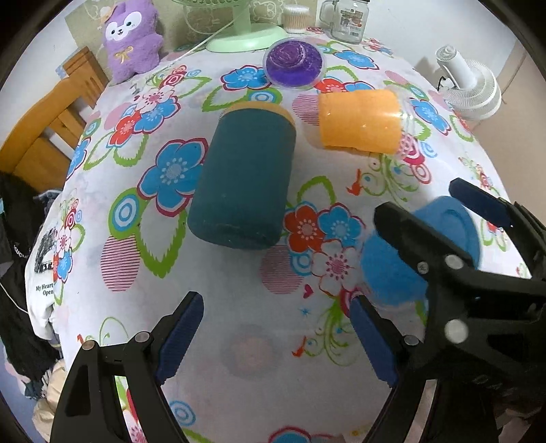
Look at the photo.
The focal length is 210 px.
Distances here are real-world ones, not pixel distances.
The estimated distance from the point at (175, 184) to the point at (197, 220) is 87 mm.
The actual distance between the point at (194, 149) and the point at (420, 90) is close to 402 mm.
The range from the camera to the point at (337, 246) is 164 mm.
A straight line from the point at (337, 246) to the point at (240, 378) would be 132 mm long.
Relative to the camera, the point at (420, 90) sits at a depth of 244 mm.
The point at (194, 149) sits 197 mm from the camera.
